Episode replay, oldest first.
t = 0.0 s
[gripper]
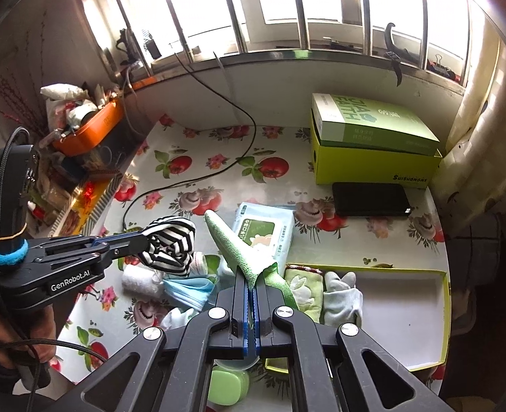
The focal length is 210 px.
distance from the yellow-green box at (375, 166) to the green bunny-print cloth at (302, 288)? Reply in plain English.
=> Straight-line distance, the yellow-green box at (375, 166) to the green bunny-print cloth at (302, 288): 0.264 meters.
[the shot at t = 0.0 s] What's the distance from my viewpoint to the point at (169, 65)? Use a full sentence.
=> The distance between the lens and the point at (169, 65) is 0.441 meters.
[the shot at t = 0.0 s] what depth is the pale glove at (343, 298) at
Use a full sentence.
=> Measured from the camera, the pale glove at (343, 298) is 0.228 meters away.
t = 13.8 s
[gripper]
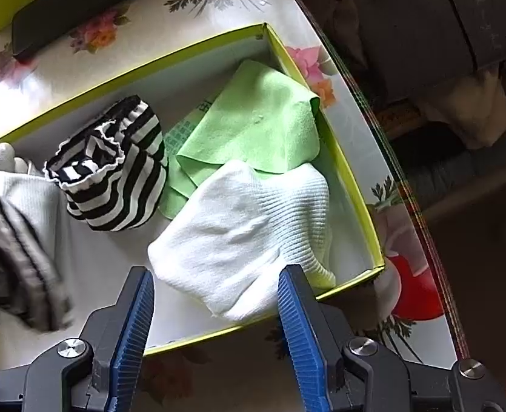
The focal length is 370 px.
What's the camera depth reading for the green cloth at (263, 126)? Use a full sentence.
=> The camera is separated from the green cloth at (263, 126) by 0.211 meters.
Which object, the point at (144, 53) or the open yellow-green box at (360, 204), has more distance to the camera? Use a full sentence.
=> In this photo, of the point at (144, 53) and the open yellow-green box at (360, 204), the more distant one is the point at (144, 53).
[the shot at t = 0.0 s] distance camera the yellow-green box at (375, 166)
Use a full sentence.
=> Looking through the camera, the yellow-green box at (375, 166) is about 0.341 meters away.
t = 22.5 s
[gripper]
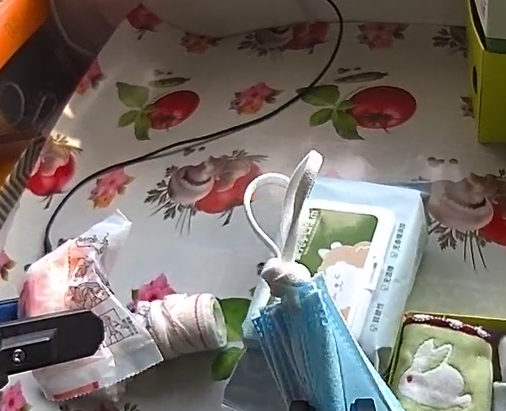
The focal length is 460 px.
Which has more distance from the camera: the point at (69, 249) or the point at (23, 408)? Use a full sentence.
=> From the camera's viewpoint, the farther of the point at (23, 408) and the point at (69, 249) is the point at (23, 408).
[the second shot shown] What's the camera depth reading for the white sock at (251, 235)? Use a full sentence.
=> The z-distance from the camera to the white sock at (251, 235) is 0.166 meters.
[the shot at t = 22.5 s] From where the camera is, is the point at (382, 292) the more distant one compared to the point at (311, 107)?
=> No
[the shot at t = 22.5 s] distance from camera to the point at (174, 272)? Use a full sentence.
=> Along the camera's viewing axis, the point at (174, 272) is 0.382 meters out.
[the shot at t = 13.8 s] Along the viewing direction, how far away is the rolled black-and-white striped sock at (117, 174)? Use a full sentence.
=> The distance between the lens and the rolled black-and-white striped sock at (117, 174) is 0.170 meters.
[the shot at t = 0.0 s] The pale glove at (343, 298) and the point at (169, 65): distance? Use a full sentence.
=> The distance of the pale glove at (343, 298) from the point at (169, 65) is about 0.644 meters.
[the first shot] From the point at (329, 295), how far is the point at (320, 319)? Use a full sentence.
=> The point at (329, 295) and the point at (320, 319) are 0.036 meters apart.
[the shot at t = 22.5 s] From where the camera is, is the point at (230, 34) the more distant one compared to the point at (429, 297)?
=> Yes
